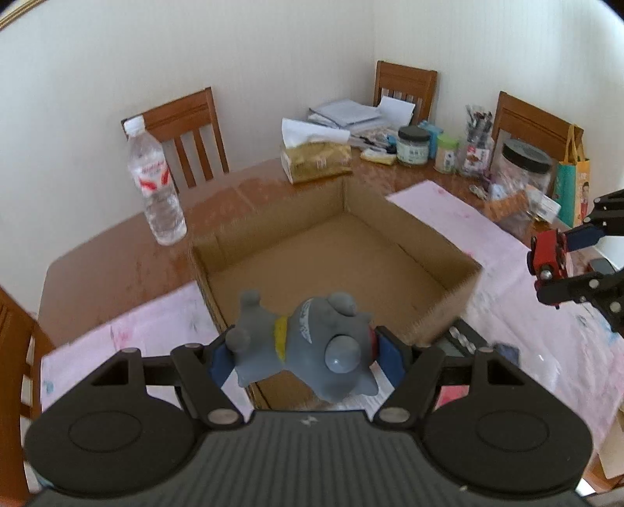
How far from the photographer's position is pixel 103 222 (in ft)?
3.411

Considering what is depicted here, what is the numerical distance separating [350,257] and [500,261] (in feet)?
0.758

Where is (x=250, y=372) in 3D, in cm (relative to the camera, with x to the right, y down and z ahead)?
(-2.8, 5.2, 12.9)

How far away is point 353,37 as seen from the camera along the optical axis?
1.158 m

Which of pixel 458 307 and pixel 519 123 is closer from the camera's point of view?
pixel 458 307

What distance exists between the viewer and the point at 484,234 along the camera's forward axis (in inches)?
16.14

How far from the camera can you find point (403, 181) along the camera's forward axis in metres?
0.546

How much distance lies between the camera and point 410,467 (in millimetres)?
42

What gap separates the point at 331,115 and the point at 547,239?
4.042 feet

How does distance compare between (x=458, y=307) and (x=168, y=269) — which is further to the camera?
(x=168, y=269)

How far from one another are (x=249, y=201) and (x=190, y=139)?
754 millimetres

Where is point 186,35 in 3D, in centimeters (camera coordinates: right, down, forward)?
(-47.9, -88.8, 80.2)

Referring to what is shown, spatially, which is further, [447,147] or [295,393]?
[447,147]

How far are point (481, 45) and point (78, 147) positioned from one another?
5.481ft

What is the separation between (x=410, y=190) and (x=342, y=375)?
1.543ft

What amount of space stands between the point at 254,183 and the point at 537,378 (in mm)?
595

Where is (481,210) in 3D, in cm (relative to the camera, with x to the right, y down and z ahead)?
(31.7, -9.6, 46.1)

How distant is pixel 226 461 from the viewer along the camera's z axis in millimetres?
44

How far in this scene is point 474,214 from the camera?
0.450 metres

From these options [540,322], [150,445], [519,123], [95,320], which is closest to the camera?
[150,445]

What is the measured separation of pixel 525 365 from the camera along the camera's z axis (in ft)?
0.821

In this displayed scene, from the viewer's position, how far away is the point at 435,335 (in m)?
0.285

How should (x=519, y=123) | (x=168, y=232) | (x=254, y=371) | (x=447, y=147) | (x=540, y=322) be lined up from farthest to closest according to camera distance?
1. (x=519, y=123)
2. (x=447, y=147)
3. (x=168, y=232)
4. (x=540, y=322)
5. (x=254, y=371)
